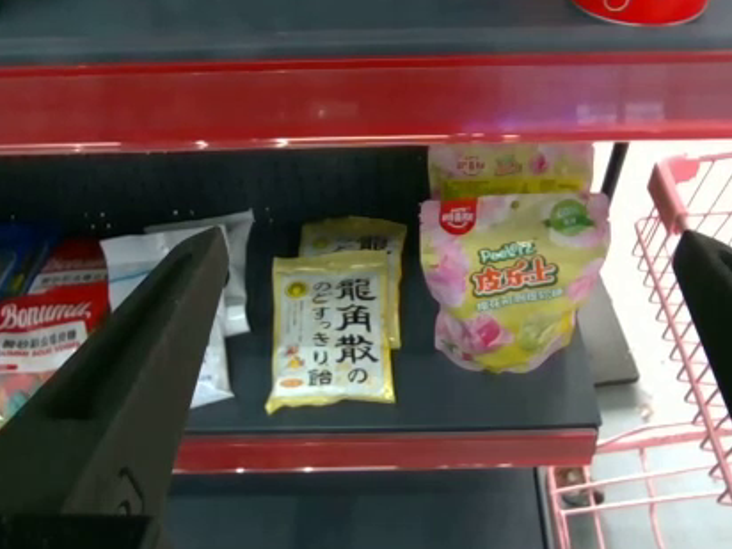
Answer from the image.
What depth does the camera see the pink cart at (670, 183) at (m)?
Depth: 0.494 m.
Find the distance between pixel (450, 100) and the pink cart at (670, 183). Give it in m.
About 0.320 m.
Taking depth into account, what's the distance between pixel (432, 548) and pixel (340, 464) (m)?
0.358 m or so.
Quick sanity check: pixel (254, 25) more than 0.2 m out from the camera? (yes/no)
yes
